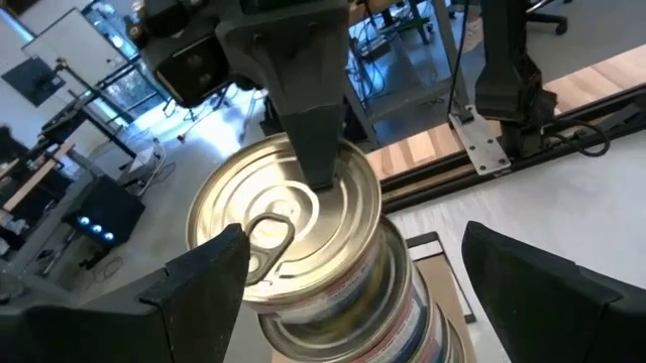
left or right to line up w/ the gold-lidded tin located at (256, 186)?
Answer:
left
